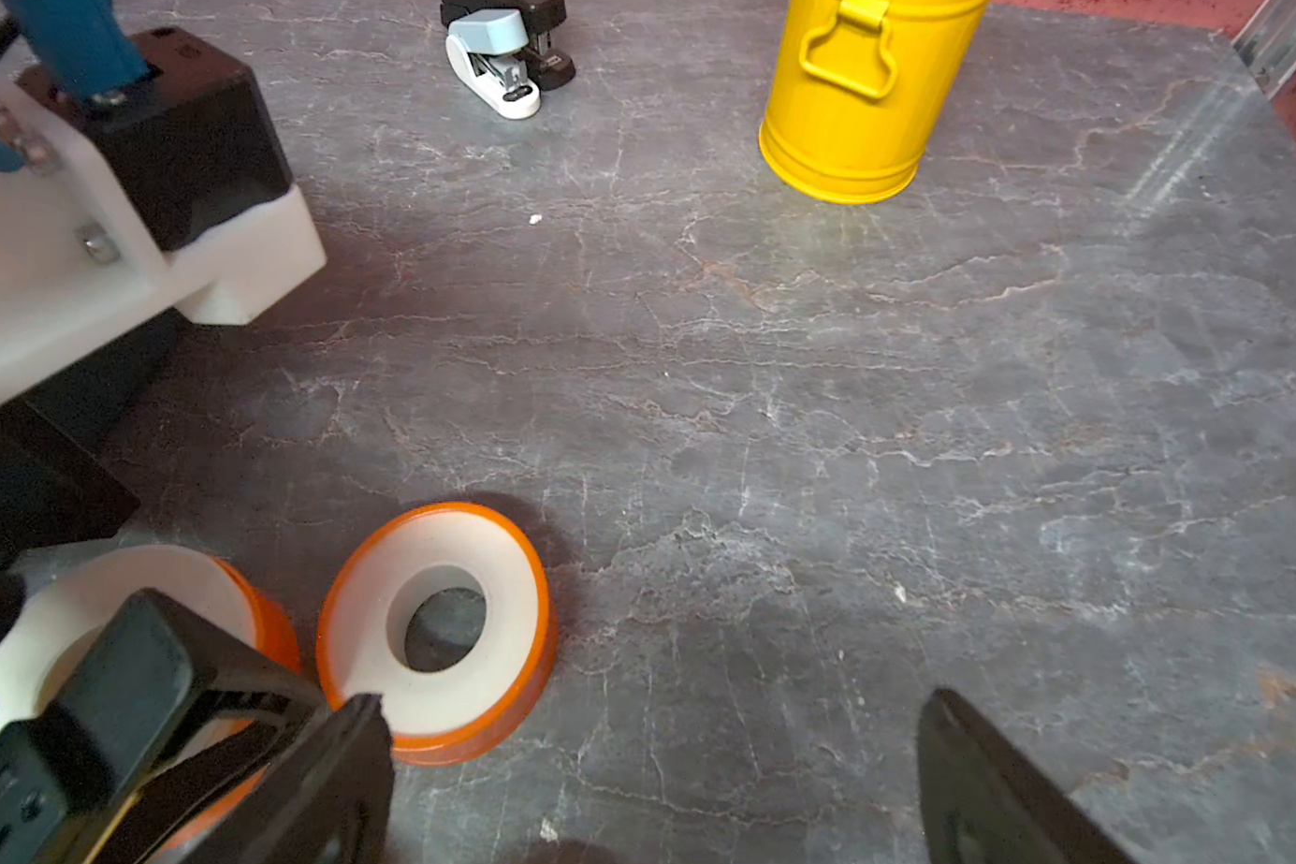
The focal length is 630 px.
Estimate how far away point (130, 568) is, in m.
0.179
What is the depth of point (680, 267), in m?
0.315
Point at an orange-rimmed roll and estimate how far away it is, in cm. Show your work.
Pixel: (453, 709)
Endpoints: (351, 556), (532, 705)
Span in pixels = √((532 - 351)² + (705 - 556)²) = 234 px
Physical span ≈ 7.3 cm
Distance = focal length · physical span / span in pixels = 630 · 7.3 / 234 = 19.7 cm
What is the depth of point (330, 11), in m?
0.429
